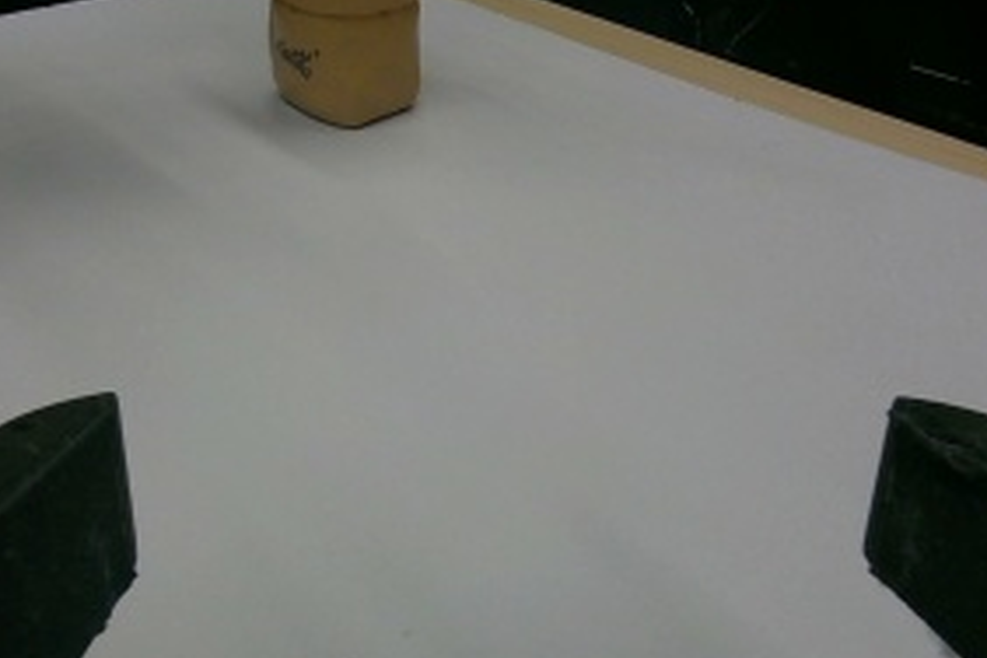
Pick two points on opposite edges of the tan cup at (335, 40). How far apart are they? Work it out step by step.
True size ≈ 7.6 cm
Edges: (271, 40), (418, 40)
Apparent size = 418 - 271 = 147 px
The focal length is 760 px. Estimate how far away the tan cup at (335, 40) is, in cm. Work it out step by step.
Depth = focal length * true size / apparent size = 760 * 7.6 / 147 = 39.3 cm
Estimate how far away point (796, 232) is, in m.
0.332
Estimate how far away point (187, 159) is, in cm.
37.5
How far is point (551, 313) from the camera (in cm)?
28.8
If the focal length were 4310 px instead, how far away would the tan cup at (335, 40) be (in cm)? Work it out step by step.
Depth = focal length * true size / apparent size = 4310 * 7.6 / 147 = 222.8 cm
